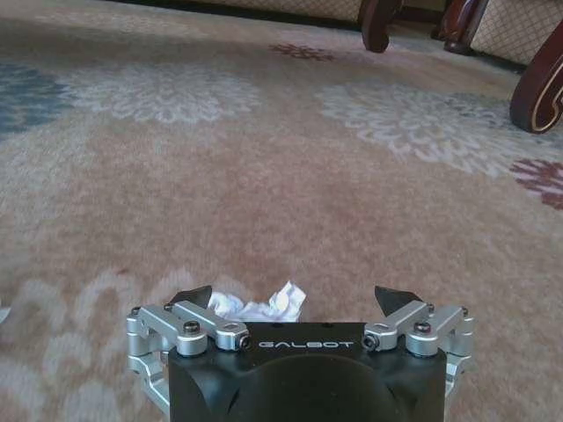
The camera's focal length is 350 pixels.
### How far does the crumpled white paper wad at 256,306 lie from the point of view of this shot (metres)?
0.225

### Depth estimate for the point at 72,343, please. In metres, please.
0.207

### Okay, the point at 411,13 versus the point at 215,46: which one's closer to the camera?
point at 215,46

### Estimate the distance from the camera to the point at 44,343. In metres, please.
0.204

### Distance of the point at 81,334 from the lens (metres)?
0.213

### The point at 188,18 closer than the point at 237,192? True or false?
false

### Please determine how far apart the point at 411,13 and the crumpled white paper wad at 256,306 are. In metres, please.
2.819

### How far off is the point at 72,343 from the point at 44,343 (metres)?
0.016

